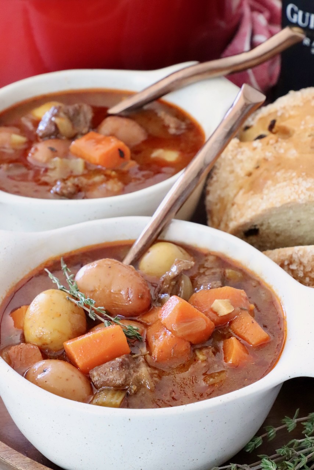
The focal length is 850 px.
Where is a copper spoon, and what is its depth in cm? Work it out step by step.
Position in the image: (211, 70)
Edges: (109, 109), (303, 35)
Size in the image = √((303 - 109)² + (109 - 35)²) = 208 px
True size ≈ 13.6 cm
Depth = focal length · true size / size in the image = 850 · 13.6 / 208 = 55.6 cm
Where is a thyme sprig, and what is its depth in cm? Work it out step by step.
Position in the image: (90, 303)
Edges: (45, 268), (142, 340)
Size in the image = √((142 - 45)² + (340 - 268)²) = 121 px
True size ≈ 5.6 cm
Depth = focal length · true size / size in the image = 850 · 5.6 / 121 = 39.3 cm
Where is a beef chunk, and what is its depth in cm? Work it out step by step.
Position in the image: (124, 373)
Edges: (89, 374), (152, 373)
Size in the image = √((152 - 89)² + (374 - 373)²) = 63 px
True size ≈ 2.7 cm
Depth = focal length · true size / size in the image = 850 · 2.7 / 63 = 36.4 cm
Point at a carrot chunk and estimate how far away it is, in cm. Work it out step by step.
Position in the image: (97, 347)
Edges: (68, 357), (126, 337)
Size in the image = √((126 - 68)² + (357 - 337)²) = 61 px
True size ≈ 2.7 cm
Depth = focal length · true size / size in the image = 850 · 2.7 / 61 = 37.6 cm
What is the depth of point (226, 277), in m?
0.423
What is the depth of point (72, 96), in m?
0.585
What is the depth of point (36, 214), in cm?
47.1
